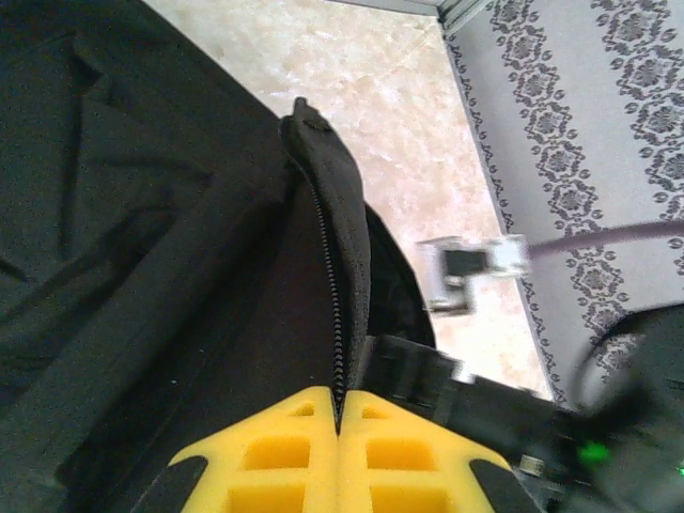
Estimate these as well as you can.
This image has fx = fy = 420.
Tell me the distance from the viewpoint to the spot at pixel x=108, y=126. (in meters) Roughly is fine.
0.29 m from the camera.

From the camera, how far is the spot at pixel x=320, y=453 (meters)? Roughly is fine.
The spot at pixel x=320, y=453 sits about 0.07 m away.

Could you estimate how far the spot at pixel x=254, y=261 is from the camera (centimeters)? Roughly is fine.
Estimated at 30 cm.

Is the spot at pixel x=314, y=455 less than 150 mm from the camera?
Yes

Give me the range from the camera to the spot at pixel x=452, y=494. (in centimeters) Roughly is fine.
Approximately 6 cm.

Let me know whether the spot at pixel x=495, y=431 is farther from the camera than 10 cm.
Yes

